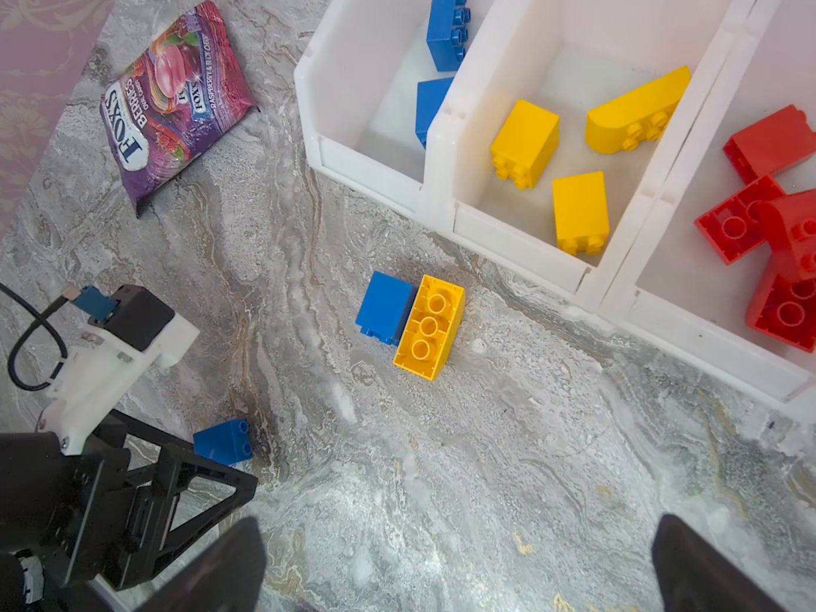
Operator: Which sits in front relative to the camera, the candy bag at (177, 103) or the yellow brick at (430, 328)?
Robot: the yellow brick
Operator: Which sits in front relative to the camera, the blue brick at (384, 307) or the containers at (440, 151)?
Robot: the containers
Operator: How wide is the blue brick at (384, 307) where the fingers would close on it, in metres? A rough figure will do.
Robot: 0.04 metres
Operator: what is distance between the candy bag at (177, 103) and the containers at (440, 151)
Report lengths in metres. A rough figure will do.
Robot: 0.28 metres
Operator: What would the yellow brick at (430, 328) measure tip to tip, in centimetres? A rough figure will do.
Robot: 7 centimetres
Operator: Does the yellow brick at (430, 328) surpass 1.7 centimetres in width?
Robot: yes
